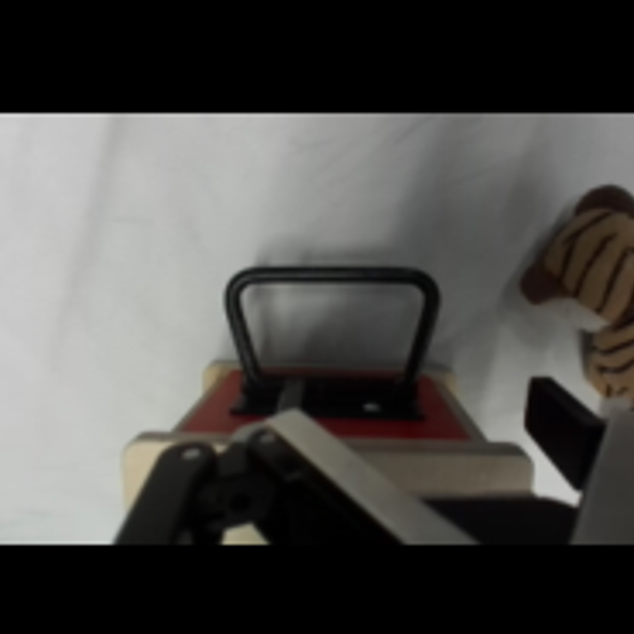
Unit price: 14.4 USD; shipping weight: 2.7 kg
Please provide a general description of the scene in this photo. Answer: A wooden box-like object with a red panel and a black metal handle rests on a white, cloth-like surface. Parts of a robotic gripper extend into view from the bottom and lower right. A tan plush toy with dark stripes is partly visible at the right edge.
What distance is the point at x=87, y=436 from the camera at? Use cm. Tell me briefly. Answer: It's roughly 27.2 centimeters from the lens.
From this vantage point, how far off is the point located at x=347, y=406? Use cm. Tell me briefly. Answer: About 20.4 centimeters from the camera.
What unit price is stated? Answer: The stated unit price is 14.4 USD.
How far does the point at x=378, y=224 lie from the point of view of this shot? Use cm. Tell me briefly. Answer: The point at x=378, y=224 sits about 24.0 centimeters away.
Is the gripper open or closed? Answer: Open.
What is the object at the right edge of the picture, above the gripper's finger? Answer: It is a striped plush toy, only partly in view.
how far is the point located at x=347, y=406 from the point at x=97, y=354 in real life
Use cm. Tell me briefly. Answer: Roughly 16.3 centimeters in a straight line.
